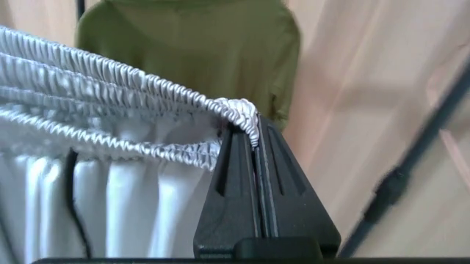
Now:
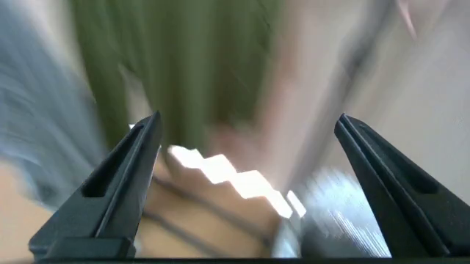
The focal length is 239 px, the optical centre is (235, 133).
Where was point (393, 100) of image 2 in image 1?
[416, 213]
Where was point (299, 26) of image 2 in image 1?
[317, 127]
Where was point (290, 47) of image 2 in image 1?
[306, 145]
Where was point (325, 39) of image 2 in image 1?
[343, 143]
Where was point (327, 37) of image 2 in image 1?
[346, 141]
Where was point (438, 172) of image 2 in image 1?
out of view
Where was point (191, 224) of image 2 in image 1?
out of view
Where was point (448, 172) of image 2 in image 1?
out of view
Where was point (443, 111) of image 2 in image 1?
out of view
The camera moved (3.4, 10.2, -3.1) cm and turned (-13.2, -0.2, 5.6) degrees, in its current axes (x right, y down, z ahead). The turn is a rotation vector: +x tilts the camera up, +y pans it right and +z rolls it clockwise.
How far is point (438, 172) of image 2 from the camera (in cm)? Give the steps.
Match in image 1: out of view, so can't triangulate
Estimated depth ~ 71.6 cm
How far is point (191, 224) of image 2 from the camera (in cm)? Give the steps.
Match in image 1: out of view, so can't triangulate
Estimated depth ~ 91.3 cm
